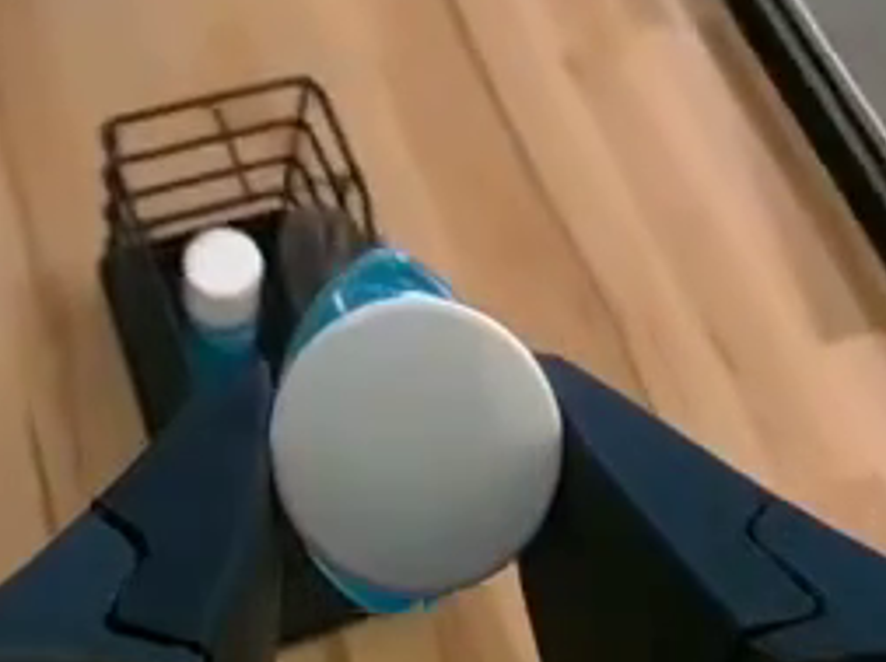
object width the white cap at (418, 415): 22 mm
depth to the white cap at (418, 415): 87 mm
